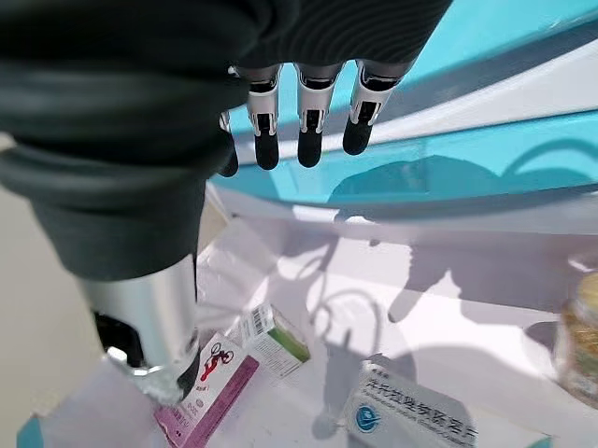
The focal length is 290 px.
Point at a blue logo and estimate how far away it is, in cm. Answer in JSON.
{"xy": [366, 417], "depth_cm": 21.2}
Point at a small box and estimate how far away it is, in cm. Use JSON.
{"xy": [281, 355], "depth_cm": 29.2}
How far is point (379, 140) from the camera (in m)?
0.18
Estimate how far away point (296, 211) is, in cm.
30.9
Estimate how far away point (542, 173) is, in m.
0.14
